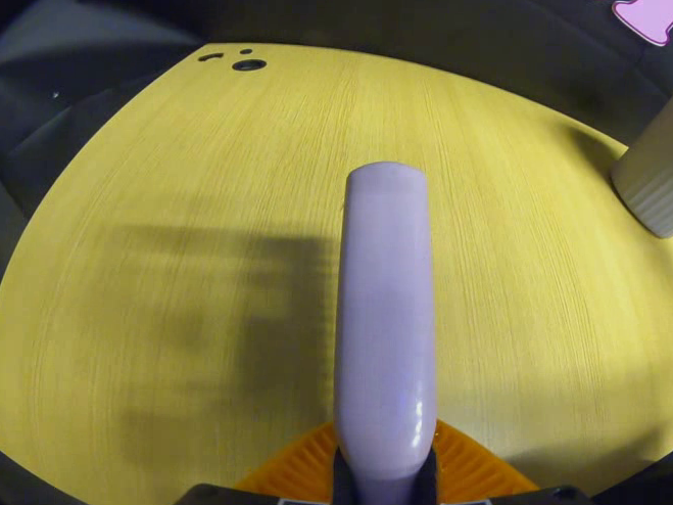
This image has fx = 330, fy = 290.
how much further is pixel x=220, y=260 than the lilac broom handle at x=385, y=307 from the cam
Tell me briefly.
I'd say 13.2 cm.
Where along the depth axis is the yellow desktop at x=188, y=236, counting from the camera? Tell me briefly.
Depth: 25.7 cm.
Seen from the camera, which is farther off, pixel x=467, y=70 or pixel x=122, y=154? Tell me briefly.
Pixel x=467, y=70 lies farther out.
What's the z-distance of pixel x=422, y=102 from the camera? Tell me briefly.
Somewhere near 43.0 cm.
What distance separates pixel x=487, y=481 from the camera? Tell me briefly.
Close to 7.2 cm.
